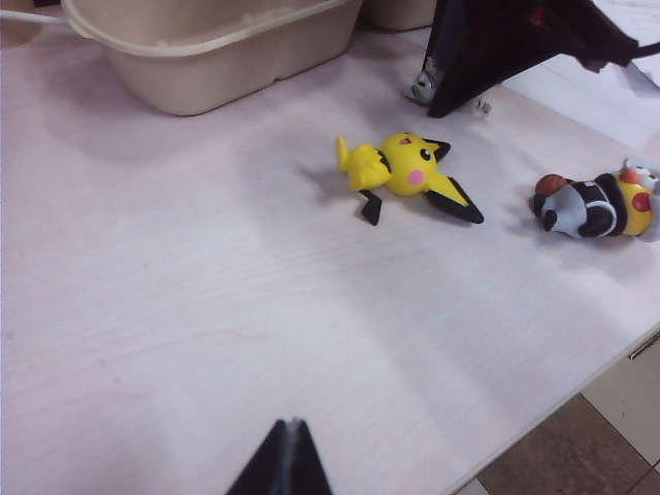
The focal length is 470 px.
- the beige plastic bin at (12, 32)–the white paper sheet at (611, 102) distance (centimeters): 40
